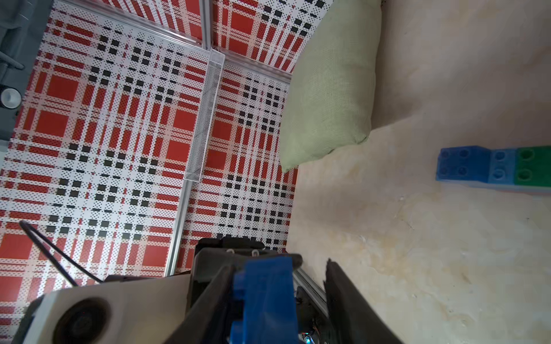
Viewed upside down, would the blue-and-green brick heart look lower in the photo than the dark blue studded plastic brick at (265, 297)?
Yes.

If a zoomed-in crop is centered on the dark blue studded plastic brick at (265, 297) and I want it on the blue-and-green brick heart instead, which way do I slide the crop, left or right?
Right.

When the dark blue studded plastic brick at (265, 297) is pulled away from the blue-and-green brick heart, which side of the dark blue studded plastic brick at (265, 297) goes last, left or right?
Right.

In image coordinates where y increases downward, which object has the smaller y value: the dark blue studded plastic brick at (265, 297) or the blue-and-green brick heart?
The blue-and-green brick heart.

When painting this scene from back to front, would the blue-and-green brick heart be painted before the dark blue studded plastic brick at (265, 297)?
Yes.

